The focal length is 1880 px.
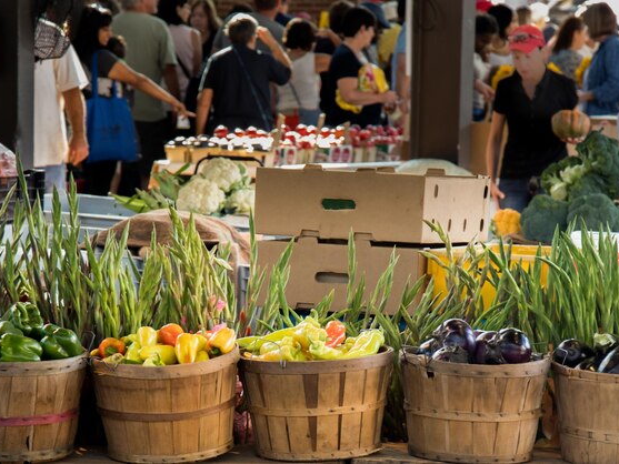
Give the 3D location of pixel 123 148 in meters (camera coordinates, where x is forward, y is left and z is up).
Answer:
(11.67, 1.15, 0.52)

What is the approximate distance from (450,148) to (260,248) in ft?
13.1

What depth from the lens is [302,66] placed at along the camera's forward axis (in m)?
14.0

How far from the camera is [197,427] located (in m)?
3.57

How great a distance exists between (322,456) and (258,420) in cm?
15

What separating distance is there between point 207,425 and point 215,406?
0.04 metres

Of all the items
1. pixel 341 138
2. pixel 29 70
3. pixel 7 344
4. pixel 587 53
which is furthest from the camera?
pixel 587 53

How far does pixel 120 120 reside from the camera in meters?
11.6

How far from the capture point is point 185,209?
26.4 ft

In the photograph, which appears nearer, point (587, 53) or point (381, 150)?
point (381, 150)

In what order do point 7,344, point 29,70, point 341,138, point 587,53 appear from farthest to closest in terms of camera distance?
point 587,53
point 341,138
point 29,70
point 7,344

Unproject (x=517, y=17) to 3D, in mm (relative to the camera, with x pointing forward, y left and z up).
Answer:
(15745, -1742, 1803)

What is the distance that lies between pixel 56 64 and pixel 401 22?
21.8ft

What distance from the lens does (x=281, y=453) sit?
3660 millimetres

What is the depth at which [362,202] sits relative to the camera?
549 cm

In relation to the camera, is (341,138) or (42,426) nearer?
(42,426)

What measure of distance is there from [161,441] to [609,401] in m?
0.85

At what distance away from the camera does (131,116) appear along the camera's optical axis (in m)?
12.6

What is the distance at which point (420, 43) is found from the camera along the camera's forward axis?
30.8ft

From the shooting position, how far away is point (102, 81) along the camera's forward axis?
11.5 m

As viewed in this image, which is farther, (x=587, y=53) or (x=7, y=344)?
(x=587, y=53)

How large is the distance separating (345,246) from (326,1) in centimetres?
1751

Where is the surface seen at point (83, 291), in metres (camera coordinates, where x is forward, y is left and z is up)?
(3.90, 0.47, -0.12)
